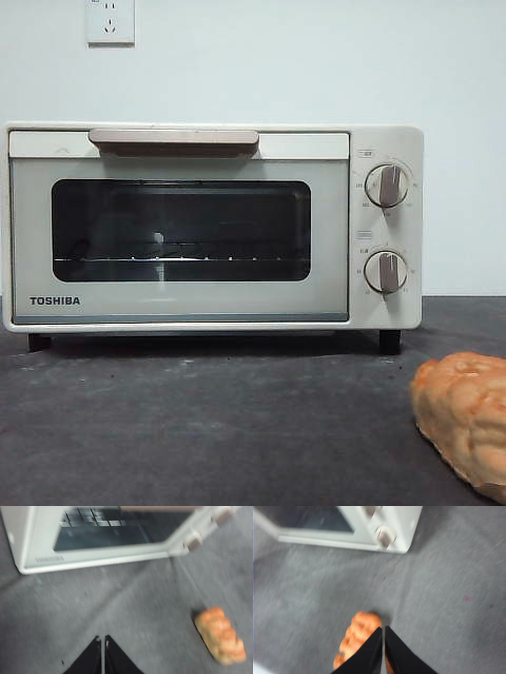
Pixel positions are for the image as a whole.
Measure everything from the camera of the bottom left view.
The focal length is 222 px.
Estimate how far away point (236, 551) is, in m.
0.660
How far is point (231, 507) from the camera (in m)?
0.387
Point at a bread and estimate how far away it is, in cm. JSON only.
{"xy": [221, 635], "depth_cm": 40.3}
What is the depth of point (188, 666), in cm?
39.4
